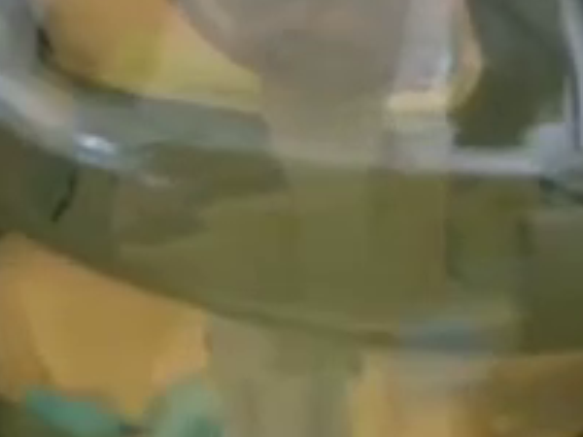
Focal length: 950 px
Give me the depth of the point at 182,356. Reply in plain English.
By my estimate, the point at 182,356 is 0.064 meters from the camera.
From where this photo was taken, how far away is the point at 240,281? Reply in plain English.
The point at 240,281 is at a depth of 0.060 meters.
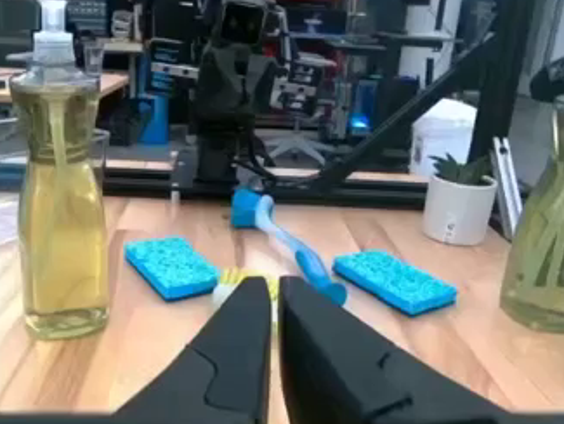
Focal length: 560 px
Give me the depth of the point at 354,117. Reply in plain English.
By my estimate, the point at 354,117 is 4.451 meters from the camera.
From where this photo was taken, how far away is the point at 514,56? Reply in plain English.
The point at 514,56 is at a depth of 0.732 meters.
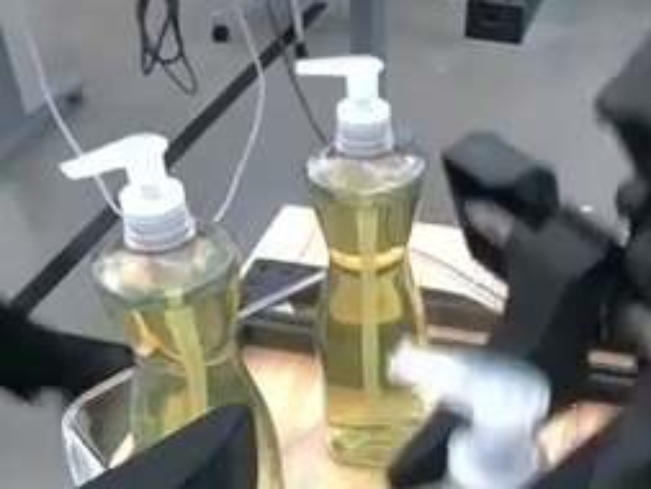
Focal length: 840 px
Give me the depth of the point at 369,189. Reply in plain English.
By my estimate, the point at 369,189 is 0.413 meters from the camera.
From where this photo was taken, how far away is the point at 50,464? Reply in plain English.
The point at 50,464 is at a depth of 1.640 meters.
